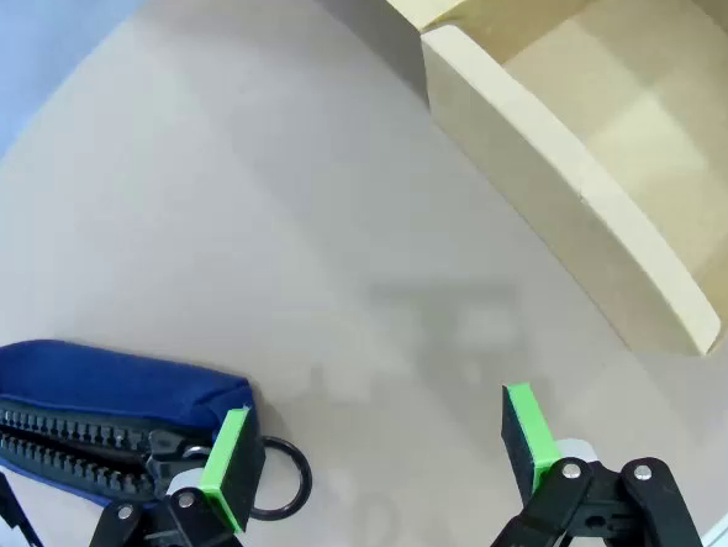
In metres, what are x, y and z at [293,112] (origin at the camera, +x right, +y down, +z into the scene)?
(-0.047, -0.106, 0.281)

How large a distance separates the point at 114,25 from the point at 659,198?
47.4 cm

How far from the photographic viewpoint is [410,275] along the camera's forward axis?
255mm

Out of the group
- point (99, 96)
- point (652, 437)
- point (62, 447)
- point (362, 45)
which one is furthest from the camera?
point (99, 96)

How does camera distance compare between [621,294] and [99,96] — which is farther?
[99,96]

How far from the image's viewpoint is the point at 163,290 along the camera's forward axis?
0.921 ft

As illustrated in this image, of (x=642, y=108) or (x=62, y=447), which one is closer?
(x=62, y=447)

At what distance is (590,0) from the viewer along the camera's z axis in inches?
9.63

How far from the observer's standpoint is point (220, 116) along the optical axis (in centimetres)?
29.1

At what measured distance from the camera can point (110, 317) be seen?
0.939 feet

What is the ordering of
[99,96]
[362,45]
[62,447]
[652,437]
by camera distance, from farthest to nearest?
[99,96]
[362,45]
[652,437]
[62,447]

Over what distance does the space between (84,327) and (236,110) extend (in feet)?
0.644

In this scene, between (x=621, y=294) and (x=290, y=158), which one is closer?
(x=621, y=294)

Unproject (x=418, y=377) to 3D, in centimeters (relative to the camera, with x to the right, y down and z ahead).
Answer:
(3.1, 5.9, 24.8)

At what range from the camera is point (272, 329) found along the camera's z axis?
26.5 centimetres

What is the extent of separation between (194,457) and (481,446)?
0.156 metres

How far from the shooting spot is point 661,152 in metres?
0.235

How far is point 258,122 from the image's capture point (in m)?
0.284

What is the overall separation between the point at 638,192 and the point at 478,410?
16.5cm

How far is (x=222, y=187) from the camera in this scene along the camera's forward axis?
0.283 m

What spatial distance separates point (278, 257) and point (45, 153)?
26.1cm

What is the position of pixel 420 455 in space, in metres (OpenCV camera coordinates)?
(0.032, 0.104, 0.242)

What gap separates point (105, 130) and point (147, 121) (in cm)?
4.5
